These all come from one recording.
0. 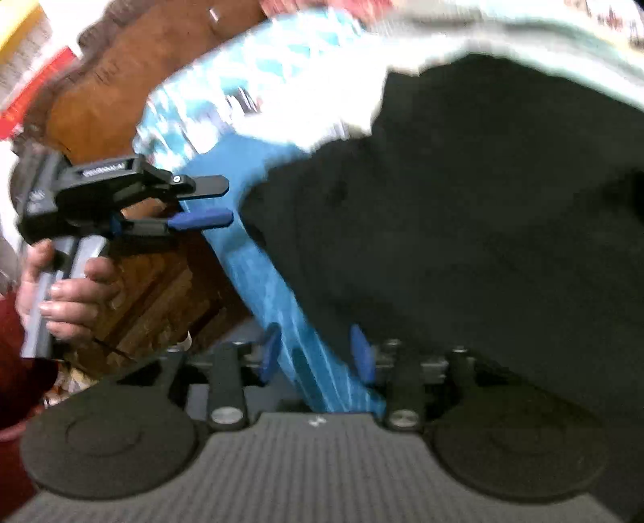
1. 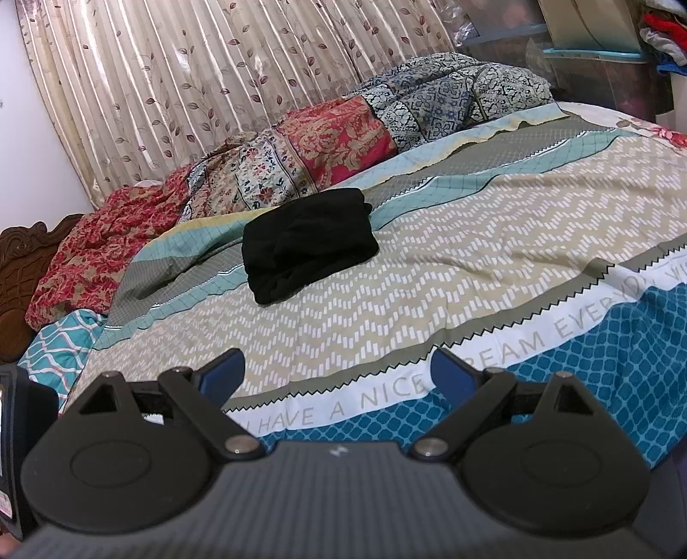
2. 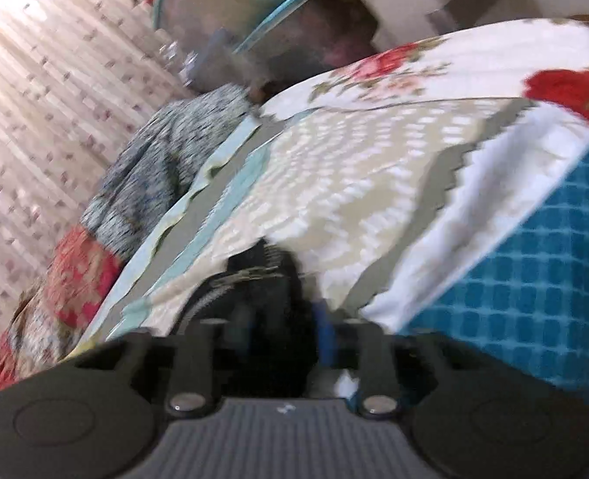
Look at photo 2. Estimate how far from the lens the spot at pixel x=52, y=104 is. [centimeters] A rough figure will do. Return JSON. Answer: {"result_cm": 98}
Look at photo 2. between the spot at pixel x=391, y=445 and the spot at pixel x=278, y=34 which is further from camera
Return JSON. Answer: {"result": "spot at pixel x=278, y=34"}
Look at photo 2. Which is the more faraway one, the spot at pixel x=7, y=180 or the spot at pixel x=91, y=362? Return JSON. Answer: {"result": "spot at pixel x=7, y=180"}
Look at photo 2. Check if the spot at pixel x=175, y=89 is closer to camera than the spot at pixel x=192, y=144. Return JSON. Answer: {"result": false}
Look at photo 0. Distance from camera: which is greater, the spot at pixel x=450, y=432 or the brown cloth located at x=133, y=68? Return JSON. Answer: {"result": "brown cloth located at x=133, y=68"}
